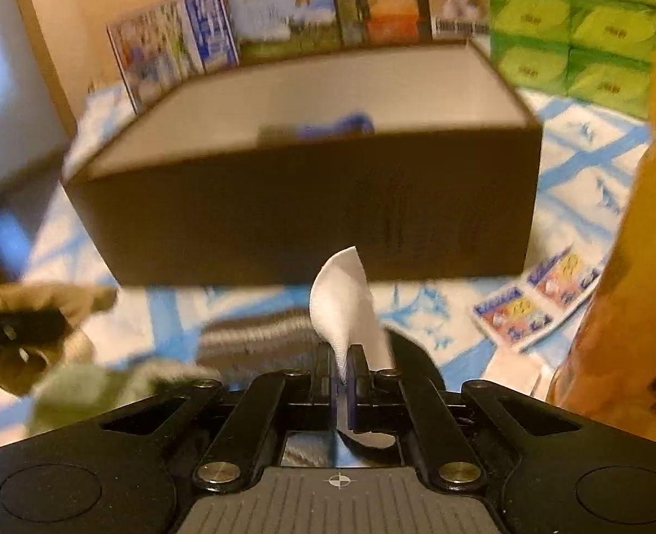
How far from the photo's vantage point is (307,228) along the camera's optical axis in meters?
0.264

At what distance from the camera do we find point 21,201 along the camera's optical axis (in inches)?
84.28

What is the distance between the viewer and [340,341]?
146 mm

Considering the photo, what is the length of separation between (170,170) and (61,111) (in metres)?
1.685

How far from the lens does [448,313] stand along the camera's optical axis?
26.0cm

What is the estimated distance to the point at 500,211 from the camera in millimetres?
235

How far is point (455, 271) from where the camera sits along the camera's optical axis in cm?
27.3

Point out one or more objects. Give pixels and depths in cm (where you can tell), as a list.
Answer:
- box (317, 217): 25.6 cm
- white cloth (344, 309): 15.2 cm
- pale green cloth (83, 392)

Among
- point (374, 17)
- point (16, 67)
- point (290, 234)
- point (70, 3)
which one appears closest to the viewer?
point (290, 234)

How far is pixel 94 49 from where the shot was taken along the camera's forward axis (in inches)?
50.94

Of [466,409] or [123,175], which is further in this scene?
[123,175]

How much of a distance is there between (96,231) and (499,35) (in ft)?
1.950

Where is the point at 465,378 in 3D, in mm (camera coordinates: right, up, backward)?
(79, -65, -221)

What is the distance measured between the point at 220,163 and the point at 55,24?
66.73 inches

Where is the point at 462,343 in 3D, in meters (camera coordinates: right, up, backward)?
(0.082, -0.047, -0.240)

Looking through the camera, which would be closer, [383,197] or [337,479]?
[337,479]

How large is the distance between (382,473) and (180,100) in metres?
0.473

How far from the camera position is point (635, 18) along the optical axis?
34.4 cm
